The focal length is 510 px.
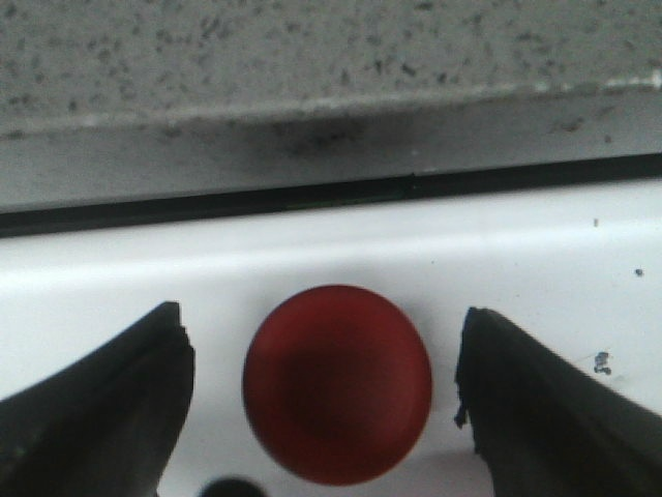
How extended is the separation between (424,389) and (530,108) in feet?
0.20

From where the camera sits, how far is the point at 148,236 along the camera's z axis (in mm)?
188

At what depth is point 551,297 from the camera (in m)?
0.18

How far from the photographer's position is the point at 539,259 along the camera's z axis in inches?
7.34

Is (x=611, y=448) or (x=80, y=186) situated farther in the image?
(x=80, y=186)

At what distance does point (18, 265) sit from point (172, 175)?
0.10 m

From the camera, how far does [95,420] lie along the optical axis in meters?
0.07

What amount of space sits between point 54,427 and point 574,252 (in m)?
0.17

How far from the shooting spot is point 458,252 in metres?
0.19

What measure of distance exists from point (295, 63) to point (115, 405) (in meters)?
0.07

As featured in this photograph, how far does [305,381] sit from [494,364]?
0.04 meters

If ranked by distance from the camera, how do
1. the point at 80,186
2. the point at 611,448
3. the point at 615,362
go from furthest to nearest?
the point at 615,362, the point at 80,186, the point at 611,448

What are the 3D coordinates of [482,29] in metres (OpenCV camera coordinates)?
(0.030, -0.038, 0.100)

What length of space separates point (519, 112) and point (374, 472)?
0.252 ft

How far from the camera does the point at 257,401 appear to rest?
0.10 m

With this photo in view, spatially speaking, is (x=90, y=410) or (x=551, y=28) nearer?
(x=90, y=410)

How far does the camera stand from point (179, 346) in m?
0.10

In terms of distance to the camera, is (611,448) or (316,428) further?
(316,428)

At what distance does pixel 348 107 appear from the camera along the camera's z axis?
0.10 m

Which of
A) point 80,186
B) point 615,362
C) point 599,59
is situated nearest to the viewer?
point 599,59

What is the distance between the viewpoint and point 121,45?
9.9 cm

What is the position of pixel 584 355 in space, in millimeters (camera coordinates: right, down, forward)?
(88, 45, 177)

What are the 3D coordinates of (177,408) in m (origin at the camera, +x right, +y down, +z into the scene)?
(-0.030, 0.035, 0.099)
